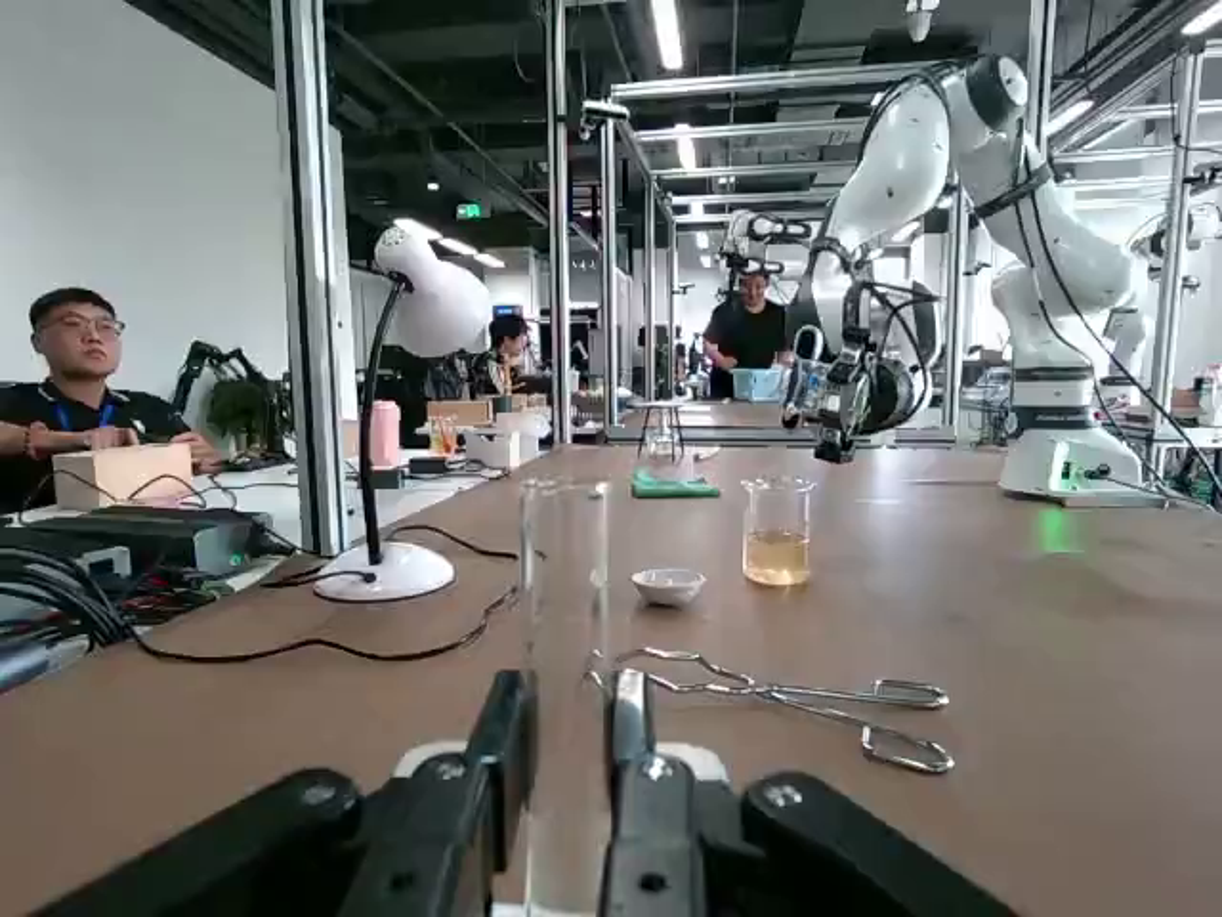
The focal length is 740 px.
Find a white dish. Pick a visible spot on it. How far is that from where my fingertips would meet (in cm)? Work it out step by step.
Where the fingertips would meet: pixel (575, 709), depth ≈ 15.6 cm
White dish: pixel (673, 587), depth ≈ 66.2 cm
Forward = object depth - fingertip depth = 66.2 - 15.6 = 50.6 cm
Right of the fingertips ≈ 6.1 cm
Down from the fingertips ≈ 5.5 cm
Distance = √(forward² + right² + down²) = √(50.6² + 6.1² + 5.5²) = 51.3 cm
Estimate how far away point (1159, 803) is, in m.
0.366
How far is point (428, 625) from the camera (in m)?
0.639
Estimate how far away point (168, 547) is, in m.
0.767
